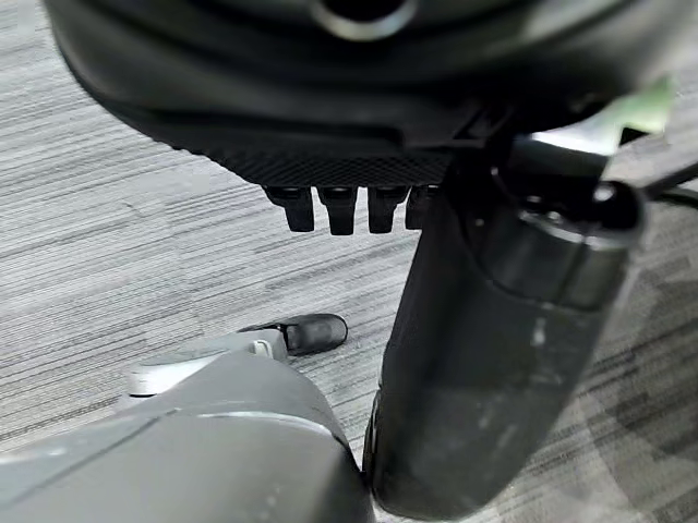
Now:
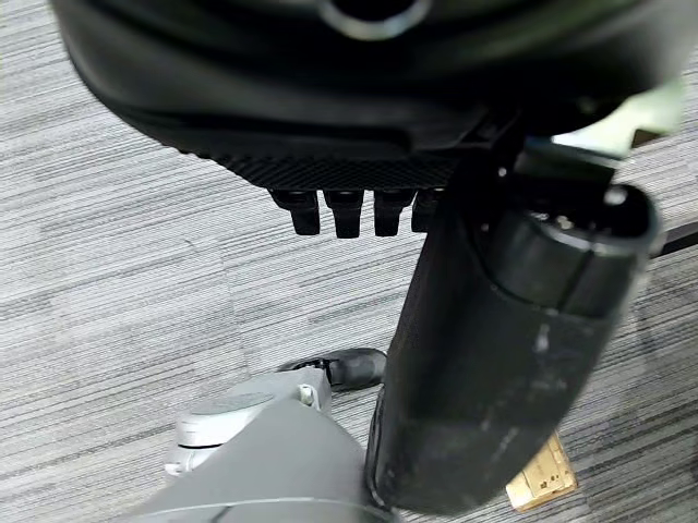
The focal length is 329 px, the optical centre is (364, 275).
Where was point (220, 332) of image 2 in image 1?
[172, 301]
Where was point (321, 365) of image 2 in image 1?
[278, 329]
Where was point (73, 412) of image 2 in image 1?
[18, 386]
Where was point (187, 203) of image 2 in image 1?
[126, 164]
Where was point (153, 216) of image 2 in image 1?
[89, 178]
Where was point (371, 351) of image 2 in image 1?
[329, 316]
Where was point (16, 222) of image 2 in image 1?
out of view
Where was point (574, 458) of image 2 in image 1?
hidden
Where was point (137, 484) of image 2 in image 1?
hidden
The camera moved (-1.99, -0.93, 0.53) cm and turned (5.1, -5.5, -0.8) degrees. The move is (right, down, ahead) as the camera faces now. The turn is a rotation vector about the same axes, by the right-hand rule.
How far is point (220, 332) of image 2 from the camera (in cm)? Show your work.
Match in image 1: (172, 301)
Lens distortion: small
Corrected for the turn = (172, 301) rotated by (-5.1, 5.5, 0.8) degrees = (210, 326)
Disparity in x = 210 − 220 = -10 px
Pixels from centre = 210 − 364 = -154 px
Depth = (focal length × move right − pixels from centre × move ahead) / disparity = (329 × (-1.99) − (-154) × 0.53) / (-10) = (-654.71 − (-81.62)) / (-10) = -573.09 / (-10) = 57.3 cm
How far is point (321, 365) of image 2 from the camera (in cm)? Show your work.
Match in image 1: (278, 329)
Lens distortion: small
Corrected for the turn = (278, 329) rotated by (-5.1, 5.5, 0.8) degrees = (309, 357)
Disparity in x = 309 − 321 = -12 px
Pixels from centre = 309 − 364 = -55 px
Depth = (focal length × move right − pixels from centre × move ahead) / disparity = (329 × (-1.99) − (-55) × 0.53) / (-12) = (-654.71 − (-29.15)) / (-12) = -625.56 / (-12) = 52.1 cm
